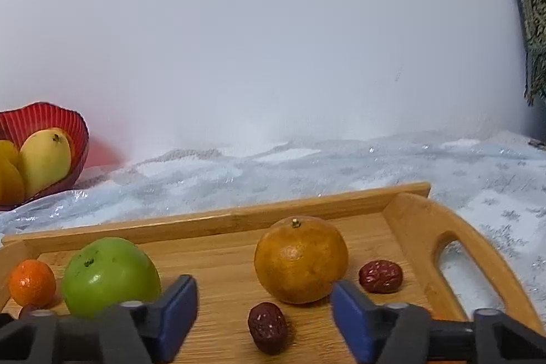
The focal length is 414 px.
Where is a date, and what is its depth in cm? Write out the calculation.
Location: (267, 327)
Endpoints: (251, 337), (287, 320)
Size in the image = √((287 − 251)² + (337 − 320)²) = 40 px
Physical size ≈ 2.1 cm
Depth = focal length × physical size ÷ size in the image = 414 × 2.1 ÷ 40 = 21.7 cm
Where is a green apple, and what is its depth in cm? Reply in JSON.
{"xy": [110, 276], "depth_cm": 20.7}
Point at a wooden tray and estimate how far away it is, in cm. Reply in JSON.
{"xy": [414, 209], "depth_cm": 28.6}
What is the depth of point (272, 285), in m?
0.228
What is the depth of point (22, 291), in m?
0.247
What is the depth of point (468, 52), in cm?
59.3
